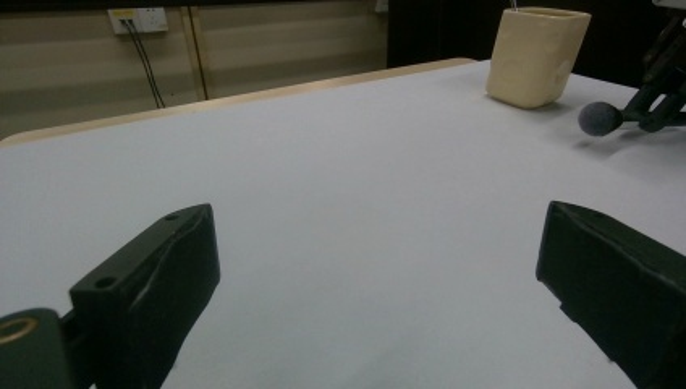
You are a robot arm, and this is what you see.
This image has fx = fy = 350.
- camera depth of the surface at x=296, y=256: 22.3 centimetres
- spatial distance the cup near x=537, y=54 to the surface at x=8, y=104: 144.2 centimetres
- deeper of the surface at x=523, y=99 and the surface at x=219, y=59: The surface at x=219, y=59
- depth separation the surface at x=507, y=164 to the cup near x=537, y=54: 8.0 centimetres
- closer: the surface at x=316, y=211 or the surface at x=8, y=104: The surface at x=316, y=211
